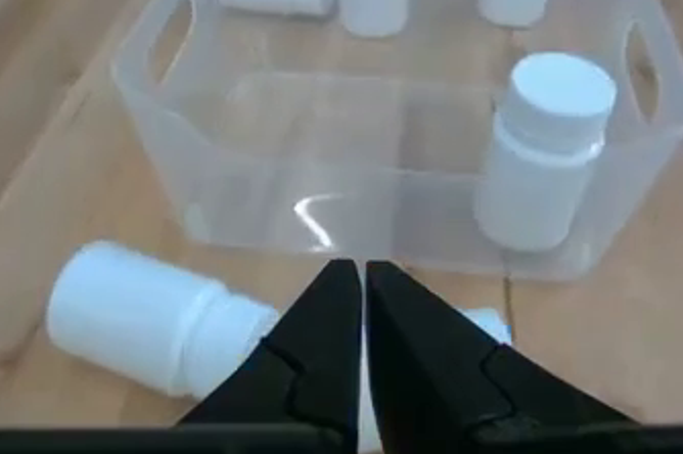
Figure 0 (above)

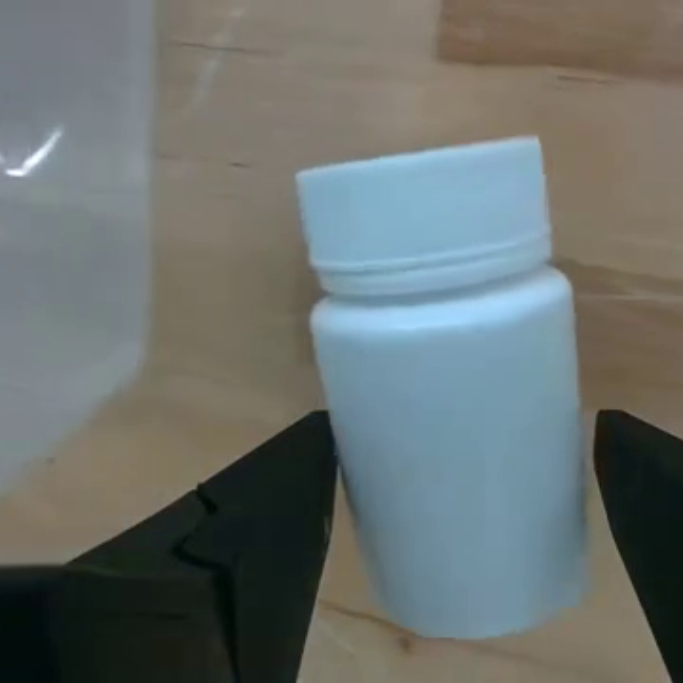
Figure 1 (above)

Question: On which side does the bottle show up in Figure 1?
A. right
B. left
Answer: A

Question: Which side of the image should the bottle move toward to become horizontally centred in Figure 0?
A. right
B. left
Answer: B

